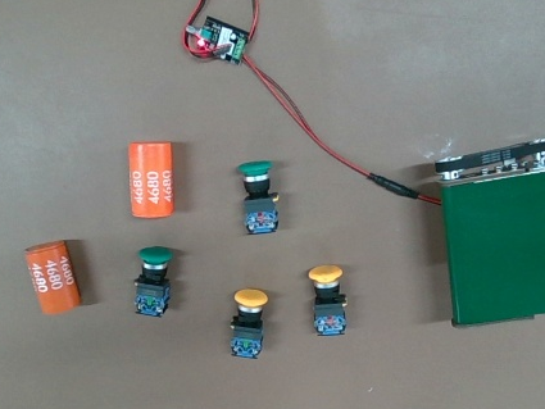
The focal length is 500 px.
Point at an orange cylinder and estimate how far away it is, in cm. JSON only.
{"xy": [46, 260], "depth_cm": 57.4}
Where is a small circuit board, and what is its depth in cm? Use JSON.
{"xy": [218, 33], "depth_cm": 52.5}
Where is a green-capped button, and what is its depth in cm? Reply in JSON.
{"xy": [155, 255], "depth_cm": 57.8}
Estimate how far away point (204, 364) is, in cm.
63.5
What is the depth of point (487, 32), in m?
0.52
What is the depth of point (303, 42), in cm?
53.1
